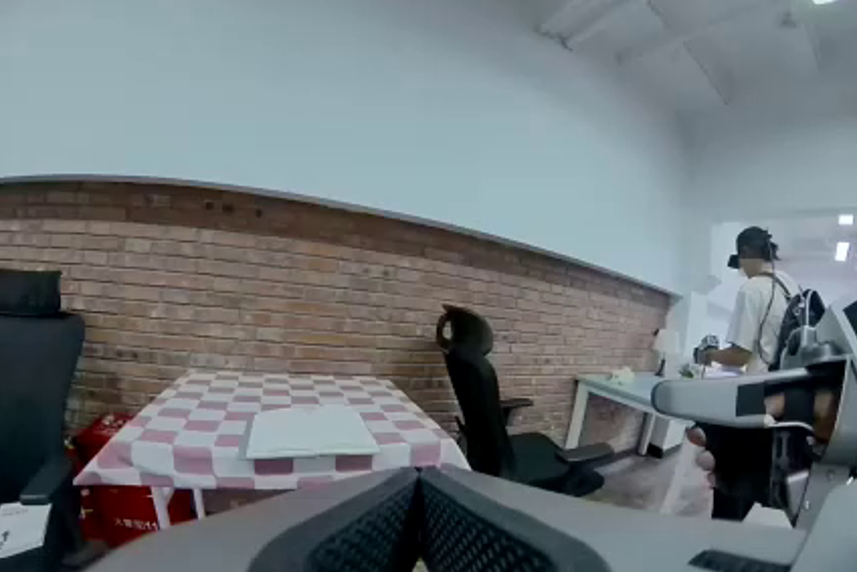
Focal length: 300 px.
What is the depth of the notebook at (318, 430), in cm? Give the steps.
Actual size ≈ 28.1 cm
Opposite edges: (248, 433), (368, 429)
Size in pixels = √((368 − 248)² + (433 − 429)²) = 120 px
Distance = focal length × actual size ÷ size in pixels = 300 × 28.1 ÷ 120 = 70.2 cm
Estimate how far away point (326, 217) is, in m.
1.156
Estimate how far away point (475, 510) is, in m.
0.072
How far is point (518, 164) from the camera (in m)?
1.329
